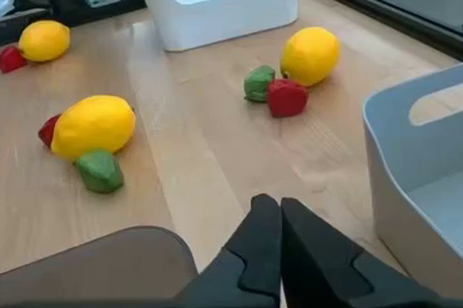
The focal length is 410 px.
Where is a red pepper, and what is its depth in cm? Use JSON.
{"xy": [287, 94], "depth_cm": 34.2}
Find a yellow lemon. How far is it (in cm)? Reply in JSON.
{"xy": [96, 124], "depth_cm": 32.3}
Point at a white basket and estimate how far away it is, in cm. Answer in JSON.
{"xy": [215, 11], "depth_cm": 48.0}
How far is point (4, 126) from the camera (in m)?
0.419
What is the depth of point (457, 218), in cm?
23.4
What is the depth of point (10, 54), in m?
0.543
